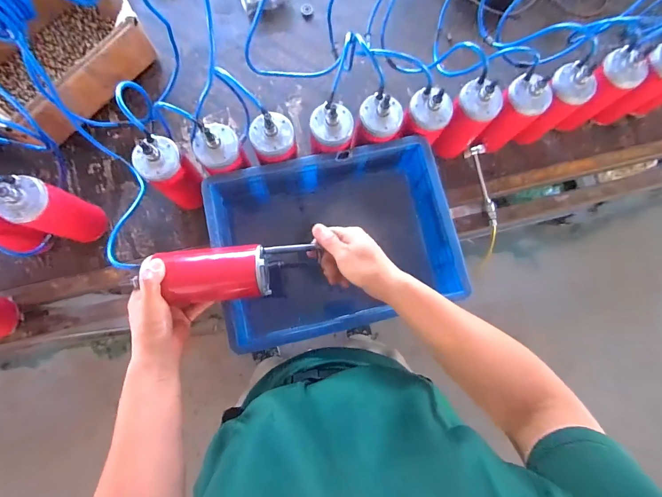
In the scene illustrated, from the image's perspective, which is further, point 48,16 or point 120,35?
point 48,16

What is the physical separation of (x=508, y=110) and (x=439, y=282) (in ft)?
1.173

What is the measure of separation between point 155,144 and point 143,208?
0.208m

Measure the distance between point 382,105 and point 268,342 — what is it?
17.21 inches

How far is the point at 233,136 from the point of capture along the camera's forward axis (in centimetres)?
54.2

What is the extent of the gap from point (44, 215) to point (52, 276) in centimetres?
18.5

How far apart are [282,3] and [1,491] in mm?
1974

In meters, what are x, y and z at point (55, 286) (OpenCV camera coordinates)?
(-0.540, 0.074, 0.652)

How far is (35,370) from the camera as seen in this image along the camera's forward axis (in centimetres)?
131.5

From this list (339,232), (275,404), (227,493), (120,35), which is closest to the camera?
(227,493)

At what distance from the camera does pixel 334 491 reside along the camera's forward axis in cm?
25.4

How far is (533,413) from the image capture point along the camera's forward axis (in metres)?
0.369

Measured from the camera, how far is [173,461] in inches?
16.08

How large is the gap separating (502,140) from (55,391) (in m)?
1.835

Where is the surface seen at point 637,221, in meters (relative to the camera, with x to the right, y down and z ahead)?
(1.173, -0.104, 1.276)

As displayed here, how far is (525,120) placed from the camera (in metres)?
0.647

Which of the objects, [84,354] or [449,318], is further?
[84,354]

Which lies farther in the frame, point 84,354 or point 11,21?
point 84,354

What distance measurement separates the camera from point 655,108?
730mm

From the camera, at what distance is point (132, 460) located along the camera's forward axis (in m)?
0.376

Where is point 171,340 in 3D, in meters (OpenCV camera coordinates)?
(-0.220, 0.127, 0.462)

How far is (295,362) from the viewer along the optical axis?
0.532m

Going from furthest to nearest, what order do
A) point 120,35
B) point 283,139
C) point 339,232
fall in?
point 120,35
point 283,139
point 339,232
